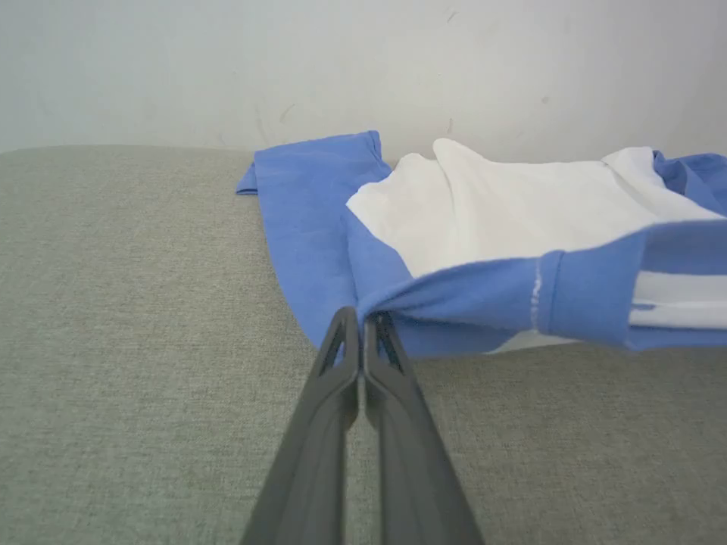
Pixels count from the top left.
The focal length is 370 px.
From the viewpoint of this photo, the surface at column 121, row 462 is 5.8 inches away.
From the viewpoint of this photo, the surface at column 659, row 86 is 19.5 inches away.
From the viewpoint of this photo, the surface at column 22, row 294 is 8.1 inches away.
